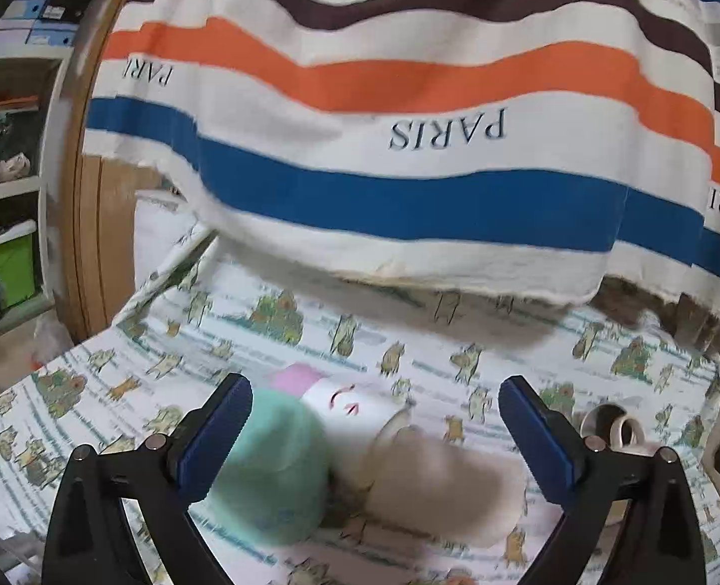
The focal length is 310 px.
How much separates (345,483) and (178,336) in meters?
0.301

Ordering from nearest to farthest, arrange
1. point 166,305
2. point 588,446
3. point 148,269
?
point 588,446, point 166,305, point 148,269

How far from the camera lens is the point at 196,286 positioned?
0.365 m

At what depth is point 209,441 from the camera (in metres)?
0.077

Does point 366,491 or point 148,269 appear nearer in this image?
point 366,491

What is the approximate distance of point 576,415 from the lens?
330 mm

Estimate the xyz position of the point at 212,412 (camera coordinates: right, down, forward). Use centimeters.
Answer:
(-4.7, 3.8, 8.4)

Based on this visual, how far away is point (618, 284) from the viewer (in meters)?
0.403

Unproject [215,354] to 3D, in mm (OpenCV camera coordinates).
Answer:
(-185, 79, 358)

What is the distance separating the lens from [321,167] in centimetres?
29.6

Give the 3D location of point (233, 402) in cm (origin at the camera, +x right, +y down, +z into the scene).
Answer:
(-4.5, 3.9, 9.7)

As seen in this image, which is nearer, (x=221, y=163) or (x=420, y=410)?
(x=221, y=163)

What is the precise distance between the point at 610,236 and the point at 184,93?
55.5 centimetres

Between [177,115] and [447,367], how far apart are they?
1.733ft

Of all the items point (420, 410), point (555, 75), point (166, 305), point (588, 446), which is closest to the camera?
point (588, 446)

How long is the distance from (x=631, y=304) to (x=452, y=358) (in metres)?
0.347

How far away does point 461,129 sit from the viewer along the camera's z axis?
0.824 ft

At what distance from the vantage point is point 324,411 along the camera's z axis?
21.3 centimetres

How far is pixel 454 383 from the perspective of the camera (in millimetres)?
358

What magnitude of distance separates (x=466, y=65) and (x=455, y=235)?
0.634 feet

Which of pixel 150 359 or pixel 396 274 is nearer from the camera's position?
pixel 396 274

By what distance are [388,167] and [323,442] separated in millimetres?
246

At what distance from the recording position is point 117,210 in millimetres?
858
